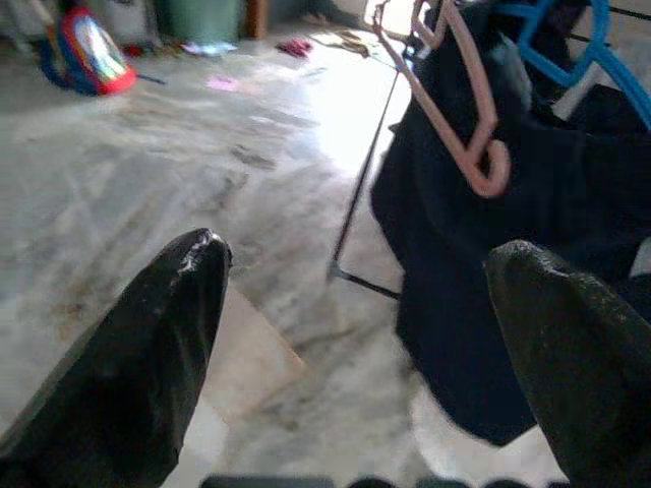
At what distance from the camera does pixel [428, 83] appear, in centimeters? Pixel [428, 83] sits about 33.5 cm away.
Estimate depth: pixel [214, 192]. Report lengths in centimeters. The depth is 127.3 cm.
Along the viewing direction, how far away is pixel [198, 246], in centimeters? 8.3 cm from the camera.
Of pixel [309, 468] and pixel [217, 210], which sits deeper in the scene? Pixel [217, 210], I'd say.
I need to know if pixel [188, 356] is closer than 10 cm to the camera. yes
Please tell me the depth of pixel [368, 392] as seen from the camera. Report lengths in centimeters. Its depth is about 87.9 cm.
